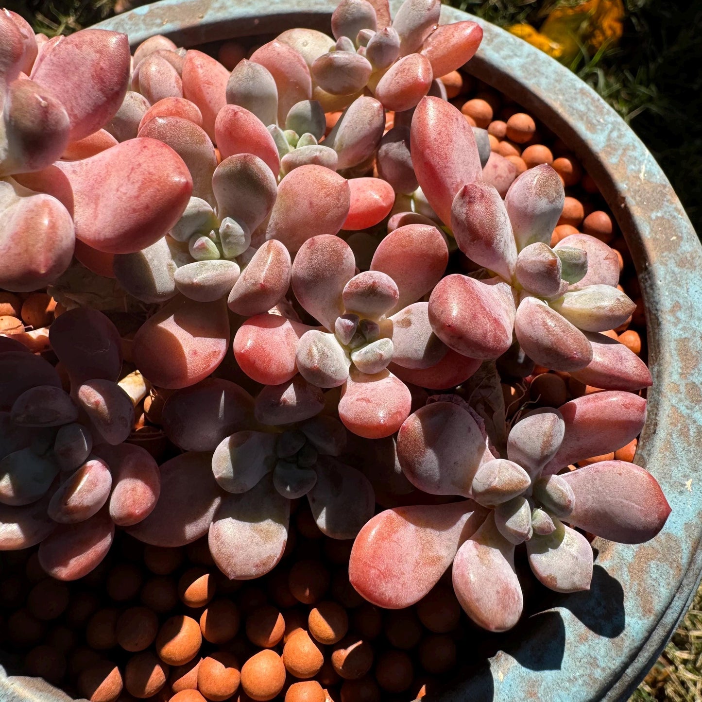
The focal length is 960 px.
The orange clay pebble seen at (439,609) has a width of 9mm.
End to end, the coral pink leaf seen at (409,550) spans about 28mm.
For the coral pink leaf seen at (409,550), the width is 17mm.
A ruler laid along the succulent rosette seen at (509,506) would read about 63mm.
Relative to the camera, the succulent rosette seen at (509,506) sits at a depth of 180mm.
